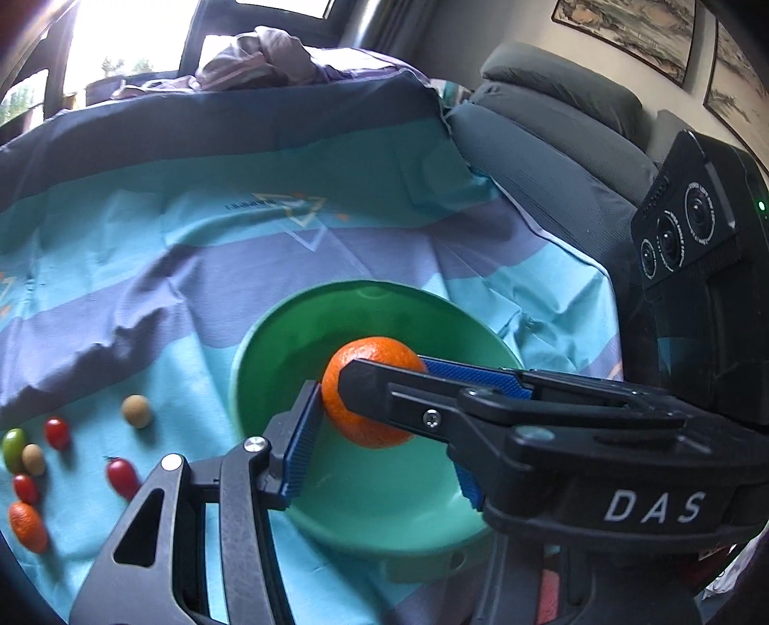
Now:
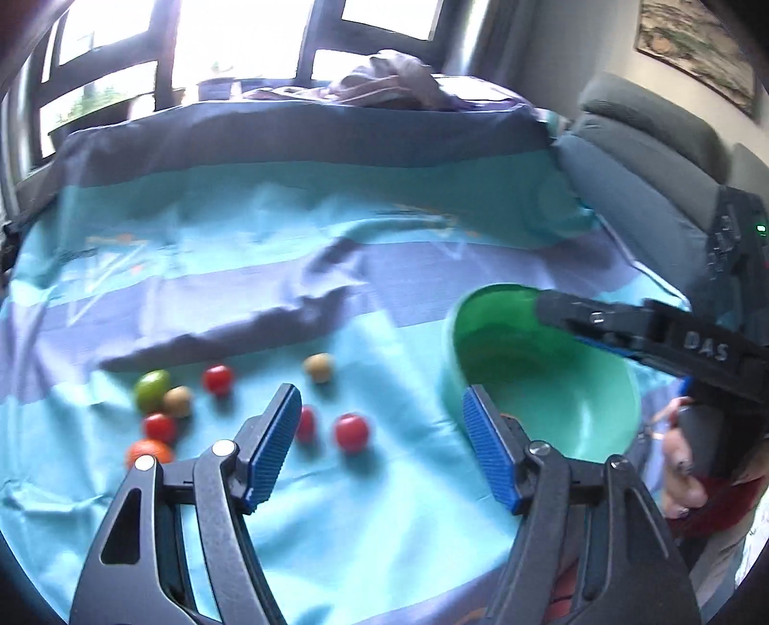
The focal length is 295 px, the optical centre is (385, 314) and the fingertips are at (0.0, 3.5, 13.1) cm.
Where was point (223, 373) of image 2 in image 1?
[58, 426]
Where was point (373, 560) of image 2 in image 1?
out of view
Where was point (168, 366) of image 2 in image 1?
[22, 421]
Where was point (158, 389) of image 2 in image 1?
[17, 447]
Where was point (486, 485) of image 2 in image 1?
[312, 554]
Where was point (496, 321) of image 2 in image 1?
[341, 326]
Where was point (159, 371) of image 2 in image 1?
[15, 428]
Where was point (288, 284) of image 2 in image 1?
[112, 312]
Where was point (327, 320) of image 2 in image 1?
[140, 353]
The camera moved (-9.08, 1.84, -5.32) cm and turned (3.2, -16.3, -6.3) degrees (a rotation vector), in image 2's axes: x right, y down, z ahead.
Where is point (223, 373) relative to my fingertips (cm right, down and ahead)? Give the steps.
Same point in image 1: (58, 426)
Lens distortion: too large to triangulate
Estimated depth ≈ 22.2 cm
Right of the camera ≈ -13.9 cm
Down from the camera ≈ 5.1 cm
From the fingertips = (right, down, depth) − fingertips = (-13.9, 5.1, 22.2) − (0.0, 3.5, 13.1) = (-13.9, 1.6, 9.1) cm
Between the fingers? no
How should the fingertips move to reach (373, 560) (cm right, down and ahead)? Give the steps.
Same point in image 1: out of view, so can't triangulate
Estimated depth ≈ 14.5 cm
Right of the camera ≈ -0.8 cm
Down from the camera ≈ 16.3 cm
From the fingertips = (right, down, depth) − fingertips = (-0.8, 16.3, 14.5) − (0.0, 3.5, 13.1) = (-0.8, 12.8, 1.4) cm
Between the fingers? no
